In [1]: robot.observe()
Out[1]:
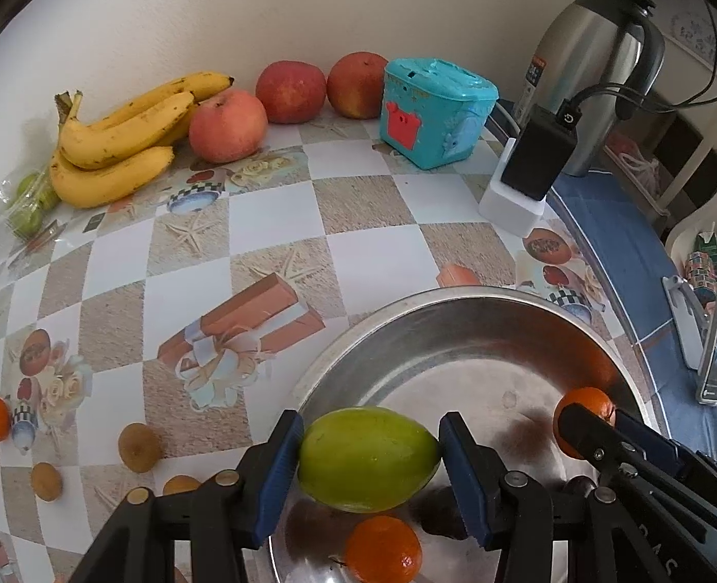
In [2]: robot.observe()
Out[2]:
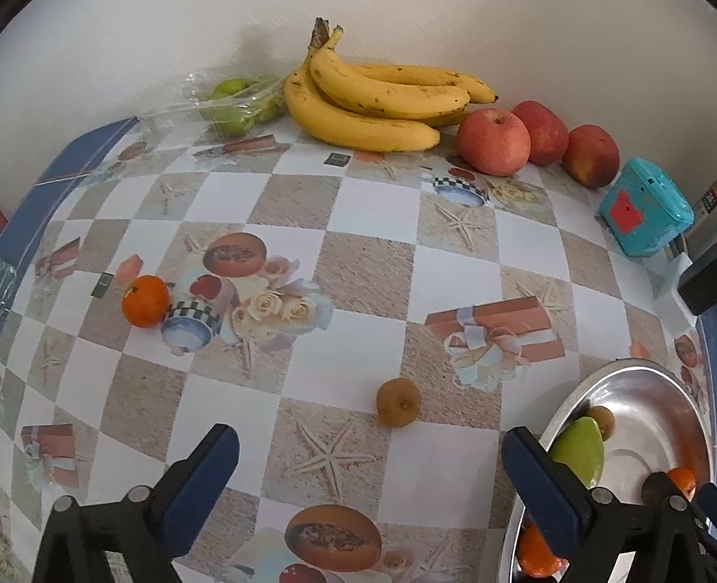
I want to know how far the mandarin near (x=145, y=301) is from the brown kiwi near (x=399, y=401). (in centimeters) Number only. 17.7
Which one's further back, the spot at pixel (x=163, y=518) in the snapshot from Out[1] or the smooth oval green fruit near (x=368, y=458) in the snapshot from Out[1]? smooth oval green fruit near (x=368, y=458) in the snapshot from Out[1]
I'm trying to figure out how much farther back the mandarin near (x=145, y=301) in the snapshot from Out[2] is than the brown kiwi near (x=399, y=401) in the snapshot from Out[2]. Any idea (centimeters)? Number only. 2.4
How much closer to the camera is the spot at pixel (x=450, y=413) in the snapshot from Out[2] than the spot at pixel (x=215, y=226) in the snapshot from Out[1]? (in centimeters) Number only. 4.5
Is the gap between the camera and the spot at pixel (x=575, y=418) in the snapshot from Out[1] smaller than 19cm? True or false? True.
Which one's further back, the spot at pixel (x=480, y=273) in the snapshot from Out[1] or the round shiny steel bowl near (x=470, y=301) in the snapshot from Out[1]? spot at pixel (x=480, y=273) in the snapshot from Out[1]
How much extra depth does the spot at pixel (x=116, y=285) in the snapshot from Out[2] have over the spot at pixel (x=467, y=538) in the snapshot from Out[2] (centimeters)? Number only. 8.4
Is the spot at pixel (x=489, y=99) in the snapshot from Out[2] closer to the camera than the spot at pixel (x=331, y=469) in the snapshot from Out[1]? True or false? False.
